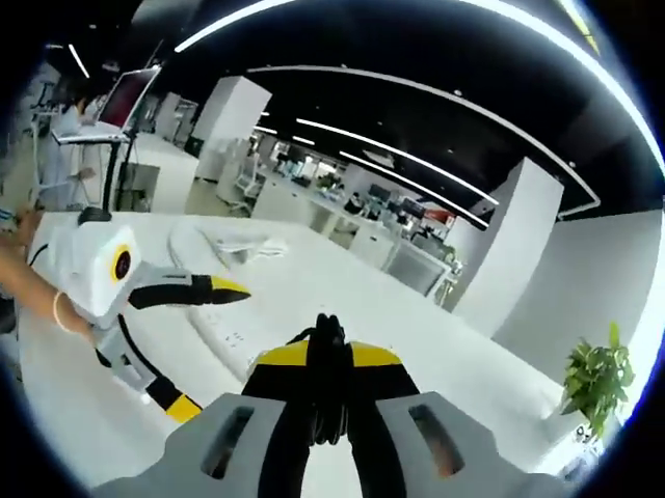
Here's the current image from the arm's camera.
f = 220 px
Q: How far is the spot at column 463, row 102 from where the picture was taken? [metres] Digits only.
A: 1.73
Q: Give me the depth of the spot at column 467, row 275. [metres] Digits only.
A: 2.40
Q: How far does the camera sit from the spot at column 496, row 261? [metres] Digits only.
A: 1.98
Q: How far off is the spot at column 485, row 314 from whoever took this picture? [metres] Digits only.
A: 2.05
